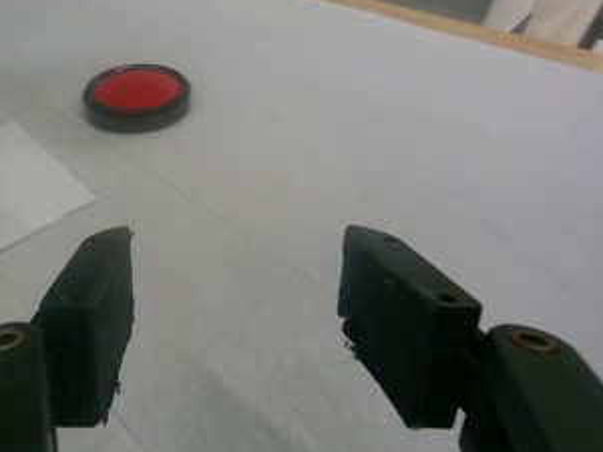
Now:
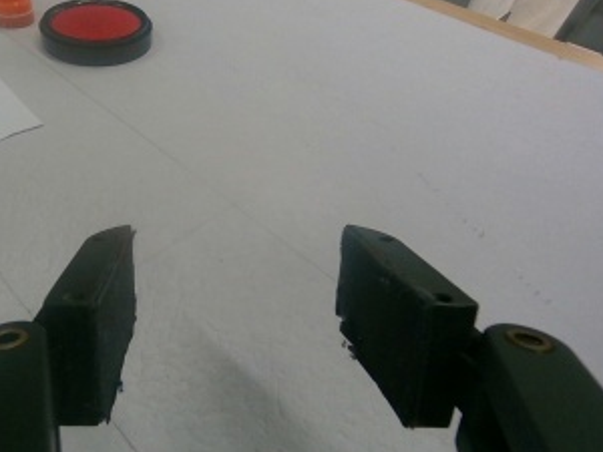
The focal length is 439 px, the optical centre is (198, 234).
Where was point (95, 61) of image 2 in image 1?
[139, 128]
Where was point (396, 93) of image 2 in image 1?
[443, 132]
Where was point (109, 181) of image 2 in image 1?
[170, 255]
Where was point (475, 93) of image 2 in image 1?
[525, 124]
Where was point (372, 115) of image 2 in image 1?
[422, 159]
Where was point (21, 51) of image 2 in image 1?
[68, 124]
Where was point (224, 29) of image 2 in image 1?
[258, 81]
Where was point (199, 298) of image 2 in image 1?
[278, 377]
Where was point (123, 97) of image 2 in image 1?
[171, 163]
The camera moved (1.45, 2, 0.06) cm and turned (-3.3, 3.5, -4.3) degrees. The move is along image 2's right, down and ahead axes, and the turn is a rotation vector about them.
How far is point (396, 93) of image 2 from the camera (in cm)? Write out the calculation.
In image 1: (443, 132)
Lens distortion: small
With the camera's turn undone = (443, 132) rotated by (3.3, -3.5, 4.3) degrees = (420, 126)
Parallax in y = 126 - 93 = 33 px
Pixels from centre = 126 - 234 = -108 px
Depth = (focal length * move down - pixels from centre * move ahead) / parallax = (439 * 2 - (-108) * 0.06) / 33 = (878 - (-6.48)) / 33 = 884.48 / 33 = 26.8 cm
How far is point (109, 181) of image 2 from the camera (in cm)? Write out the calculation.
In image 1: (170, 255)
Lens distortion: small
With the camera's turn undone = (170, 255) rotated by (3.3, -3.5, 4.3) degrees = (142, 227)
Parallax in y = 227 - 181 = 46 px
Pixels from centre = 227 - 234 = -7 px
Depth = (focal length * move down - pixels from centre * move ahead) / parallax = (439 * 2 - (-7) * 0.06) / 46 = (878 - (-0.42)) / 46 = 878.42 / 46 = 19.1 cm
